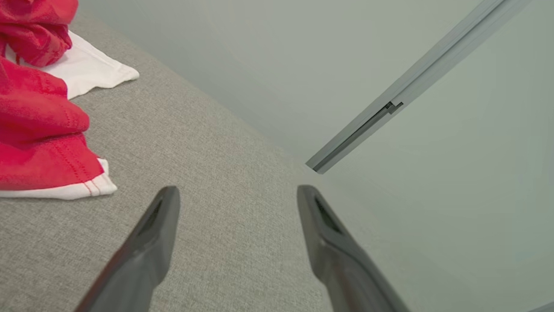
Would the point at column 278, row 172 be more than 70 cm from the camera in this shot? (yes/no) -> no
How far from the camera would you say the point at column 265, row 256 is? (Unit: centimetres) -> 24.9 cm or so.
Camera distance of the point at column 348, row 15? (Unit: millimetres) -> The point at column 348, row 15 sits about 569 mm away.
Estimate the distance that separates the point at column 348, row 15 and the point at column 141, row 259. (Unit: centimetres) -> Looks like 59.5 cm.
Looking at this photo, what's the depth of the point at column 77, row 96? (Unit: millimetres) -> Somewhere near 227 mm.
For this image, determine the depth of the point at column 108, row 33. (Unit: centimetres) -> I'd estimate 34.2 cm.
